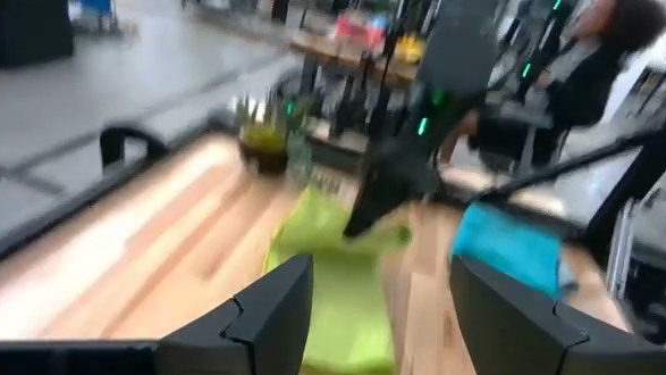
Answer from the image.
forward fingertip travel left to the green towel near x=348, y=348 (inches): 8.2
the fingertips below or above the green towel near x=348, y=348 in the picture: above
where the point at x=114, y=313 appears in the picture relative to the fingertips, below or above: below
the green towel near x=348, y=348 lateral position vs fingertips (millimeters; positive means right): -17
